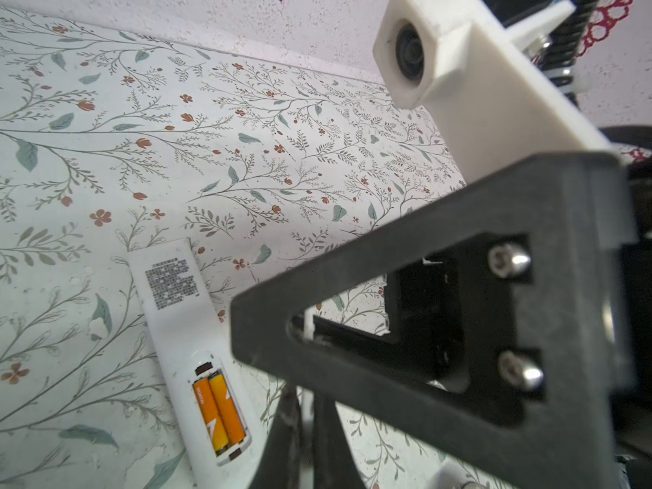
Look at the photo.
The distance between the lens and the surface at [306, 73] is 562 mm.
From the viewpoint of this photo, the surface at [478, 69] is 87 mm away.
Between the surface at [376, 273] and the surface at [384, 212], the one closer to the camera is the surface at [376, 273].
